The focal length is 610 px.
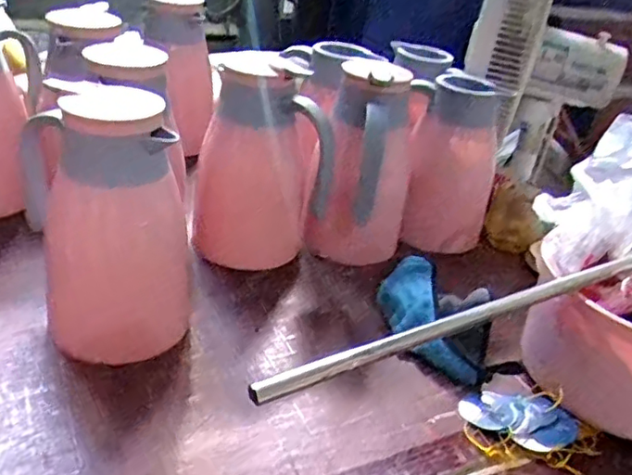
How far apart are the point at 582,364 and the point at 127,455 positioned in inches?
17.08

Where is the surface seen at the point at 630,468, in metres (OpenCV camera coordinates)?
(0.291, 0.214, 0.568)

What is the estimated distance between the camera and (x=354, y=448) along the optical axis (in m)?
0.556

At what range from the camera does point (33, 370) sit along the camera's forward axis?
1.905ft

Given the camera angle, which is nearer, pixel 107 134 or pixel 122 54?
pixel 107 134

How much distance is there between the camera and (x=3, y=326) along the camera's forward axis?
645mm

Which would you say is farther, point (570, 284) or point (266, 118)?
point (266, 118)

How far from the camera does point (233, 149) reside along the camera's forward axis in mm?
766

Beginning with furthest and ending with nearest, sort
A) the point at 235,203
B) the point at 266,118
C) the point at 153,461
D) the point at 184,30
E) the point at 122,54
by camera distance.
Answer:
the point at 184,30, the point at 235,203, the point at 266,118, the point at 122,54, the point at 153,461

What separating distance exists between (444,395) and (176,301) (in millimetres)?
291

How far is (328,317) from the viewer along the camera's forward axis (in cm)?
72.0

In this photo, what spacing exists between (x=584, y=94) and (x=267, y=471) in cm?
80.0

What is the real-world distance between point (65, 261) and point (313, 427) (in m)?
0.277

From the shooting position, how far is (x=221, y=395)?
578mm

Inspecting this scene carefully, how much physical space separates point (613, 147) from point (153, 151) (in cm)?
195.1

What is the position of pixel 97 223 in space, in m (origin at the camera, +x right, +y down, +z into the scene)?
(-0.200, -0.013, 0.560)

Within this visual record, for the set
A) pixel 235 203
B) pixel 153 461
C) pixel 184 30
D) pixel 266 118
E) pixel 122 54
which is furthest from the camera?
pixel 184 30

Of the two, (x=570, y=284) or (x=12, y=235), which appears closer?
(x=570, y=284)

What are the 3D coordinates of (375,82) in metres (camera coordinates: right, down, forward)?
(0.069, -0.179, 0.705)

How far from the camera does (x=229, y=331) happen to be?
0.670m

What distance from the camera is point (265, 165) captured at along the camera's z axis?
78.9 centimetres

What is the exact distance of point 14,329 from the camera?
636 mm

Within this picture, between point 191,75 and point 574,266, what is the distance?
67.5cm
